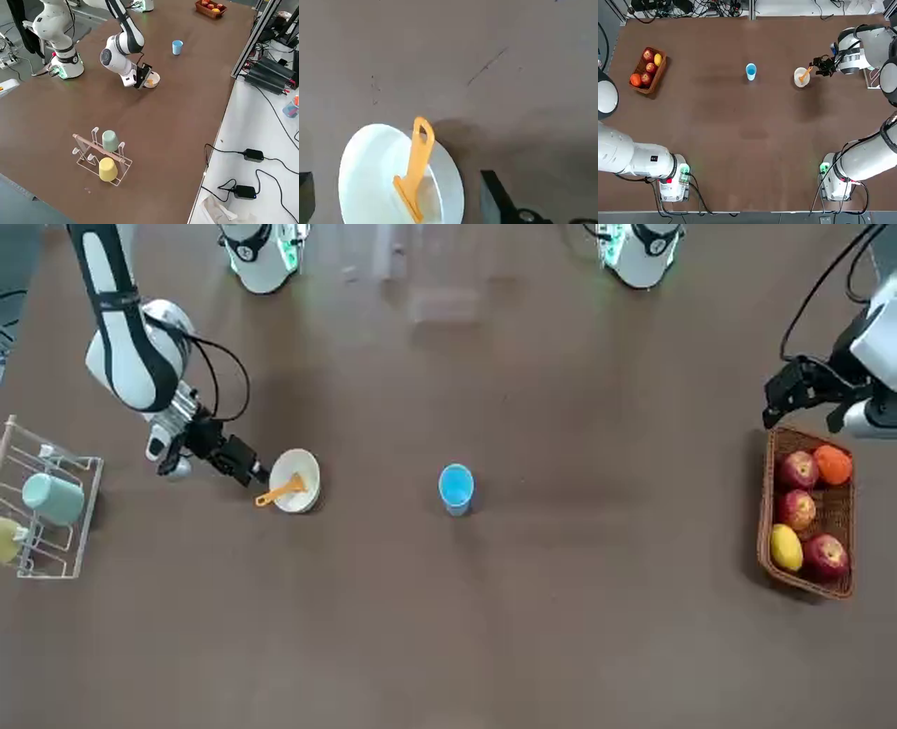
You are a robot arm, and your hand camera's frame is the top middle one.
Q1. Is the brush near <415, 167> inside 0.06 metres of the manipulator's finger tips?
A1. Yes.

